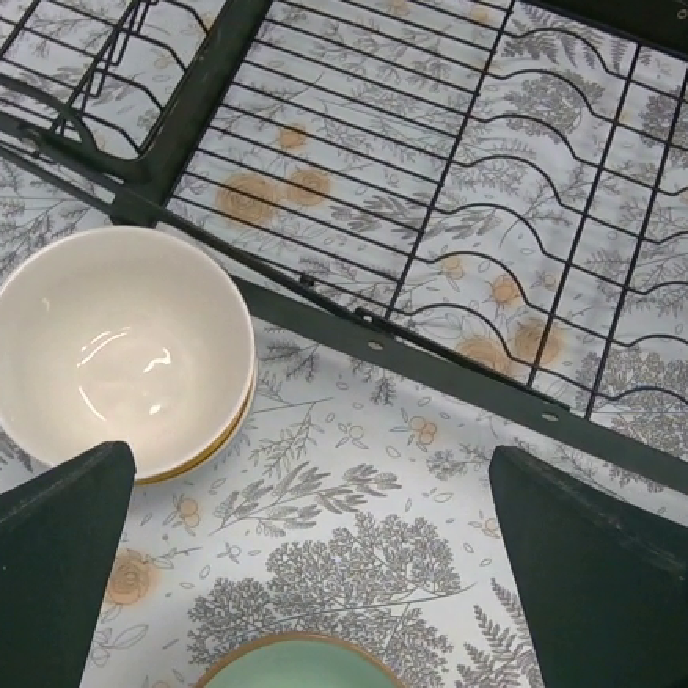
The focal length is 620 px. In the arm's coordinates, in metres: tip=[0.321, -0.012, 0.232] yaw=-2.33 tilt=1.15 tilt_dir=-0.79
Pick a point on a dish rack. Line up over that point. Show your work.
Dish rack: at (399, 98)
Spot straight below the gripper: (295, 513)
Error right in the image ≈ 0.069 m
Error up in the image ≈ 0.276 m
Image right, in the arm's axes = (cos(yaw), sin(yaw)) = (cos(-2.33), sin(-2.33)) = (-0.688, -0.725)
Image up, in the arm's axes = (-sin(yaw), cos(yaw)) = (0.725, -0.688)
Move = error right × image right + error up × image up = 0.069 × (-0.688, -0.725) + 0.276 × (0.725, -0.688) = (0.153, -0.240) m
Target = tip + move = (0.321, -0.012) + (0.153, -0.240) = (0.474, -0.252) m
Distance to move = √(0.153² + (-0.240)²) = 0.285 m
Lined up before the move (within 0.02 m)? 0.285 ≥ 0.02, so no
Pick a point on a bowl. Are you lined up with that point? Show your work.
Bowl: at (117, 336)
Spot straight below the gripper: (295, 513)
Error right in the image ≈ -0.091 m
Error up in the image ≈ 0.082 m
Image right, in the arm's axes = (cos(yaw), sin(yaw)) = (cos(-2.33), sin(-2.33)) = (-0.688, -0.725)
Image up, in the arm's axes = (-sin(yaw), cos(yaw)) = (0.725, -0.688)
Move = error right × image right + error up × image up = -0.091 × (-0.688, -0.725) + 0.082 × (0.725, -0.688) = (0.122, 0.010) m
Target = tip + move = (0.321, -0.012) + (0.122, 0.010) = (0.443, -0.002) m
Distance to move = √(0.122² + 0.010²) = 0.122 m
Lined up (within 0.02 m)? 0.122 ≥ 0.02, so no
